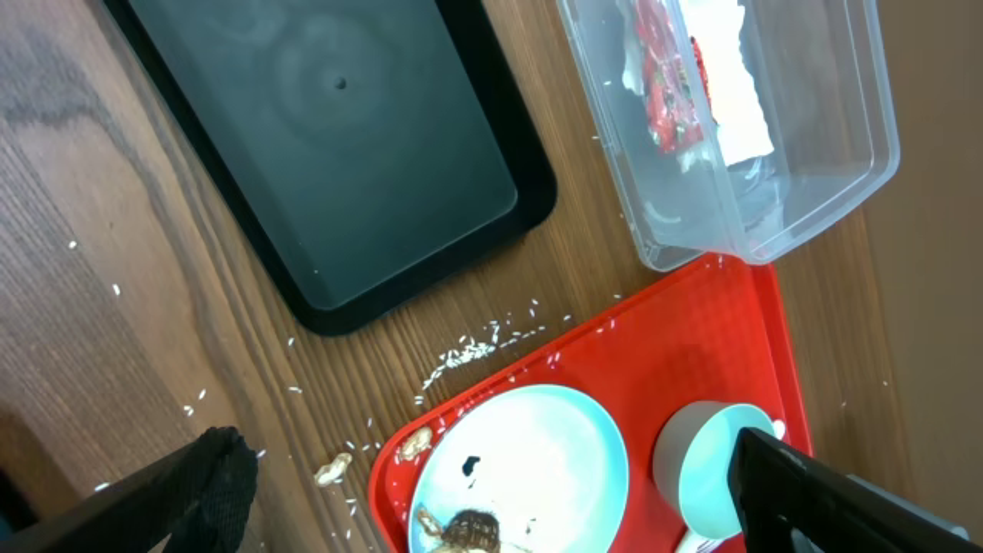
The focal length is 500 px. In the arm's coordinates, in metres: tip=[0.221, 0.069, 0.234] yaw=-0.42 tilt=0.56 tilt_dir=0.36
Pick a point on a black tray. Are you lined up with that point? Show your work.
Black tray: pixel (407, 120)
Where the gripper would land: (331, 301)
Offset right in the image ≈ 0.050 m
Offset up in the image ≈ 0.120 m
Image right, in the arm's axes = (cos(yaw), sin(yaw)) = (cos(-0.42), sin(-0.42)) = (0.913, -0.408)
Image up, in the arm's axes = (-sin(yaw), cos(yaw)) = (0.408, 0.913)
Move = offset right × image right + offset up × image up = 0.050 × (0.913, -0.408) + 0.120 × (0.408, 0.913) = (0.095, 0.089) m
Goal = tip + move = (0.221, 0.069) + (0.095, 0.089) = (0.316, 0.158) m
Distance to move = √(0.095² + 0.089²) = 0.130 m
Lined up (within 0.02 m)? 0.130 ≥ 0.02, so no
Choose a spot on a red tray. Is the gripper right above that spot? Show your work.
Red tray: pixel (687, 344)
Where the gripper would land: (331, 301)
Offset right in the image ≈ 0.307 m
Offset up in the image ≈ -0.051 m
Image right, in the arm's axes = (cos(yaw), sin(yaw)) = (cos(-0.42), sin(-0.42)) = (0.913, -0.408)
Image up, in the arm's axes = (-sin(yaw), cos(yaw)) = (0.408, 0.913)
Move = offset right × image right + offset up × image up = 0.307 × (0.913, -0.408) + (-0.051) × (0.408, 0.913) = (0.259, -0.172) m
Goal = tip + move = (0.221, 0.069) + (0.259, -0.172) = (0.480, -0.103) m
Distance to move = √(0.259² + (-0.172)²) = 0.311 m
Lined up (within 0.02 m)? 0.311 ≥ 0.02, so no
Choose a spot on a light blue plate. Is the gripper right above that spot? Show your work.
Light blue plate: pixel (547, 481)
Where the gripper would land: (331, 301)
Offset right in the image ≈ 0.160 m
Offset up in the image ≈ -0.148 m
Image right, in the arm's axes = (cos(yaw), sin(yaw)) = (cos(-0.42), sin(-0.42)) = (0.913, -0.408)
Image up, in the arm's axes = (-sin(yaw), cos(yaw)) = (0.408, 0.913)
Move = offset right × image right + offset up × image up = 0.160 × (0.913, -0.408) + (-0.148) × (0.408, 0.913) = (0.086, -0.200) m
Goal = tip + move = (0.221, 0.069) + (0.086, -0.200) = (0.307, -0.131) m
Distance to move = √(0.086² + (-0.200)²) = 0.218 m
Lined up (within 0.02 m)? 0.218 ≥ 0.02, so no
